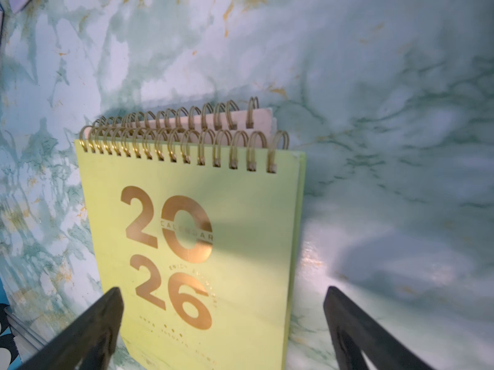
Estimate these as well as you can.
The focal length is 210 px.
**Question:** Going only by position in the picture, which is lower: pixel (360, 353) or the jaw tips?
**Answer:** Pixel (360, 353)

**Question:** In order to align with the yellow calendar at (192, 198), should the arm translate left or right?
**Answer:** Left

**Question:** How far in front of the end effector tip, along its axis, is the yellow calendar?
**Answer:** 3.2 centimetres

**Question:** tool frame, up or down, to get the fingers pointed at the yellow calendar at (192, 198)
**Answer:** Up

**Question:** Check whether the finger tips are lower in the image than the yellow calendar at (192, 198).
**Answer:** Yes

